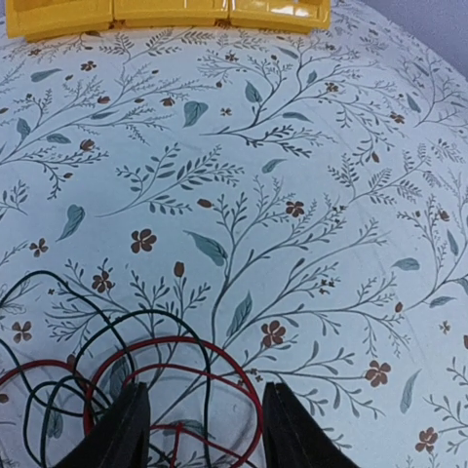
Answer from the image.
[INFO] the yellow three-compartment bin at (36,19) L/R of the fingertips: left
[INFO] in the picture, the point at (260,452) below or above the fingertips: below
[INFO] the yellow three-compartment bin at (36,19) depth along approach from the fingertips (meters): 0.27
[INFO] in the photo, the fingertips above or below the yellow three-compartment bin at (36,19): below
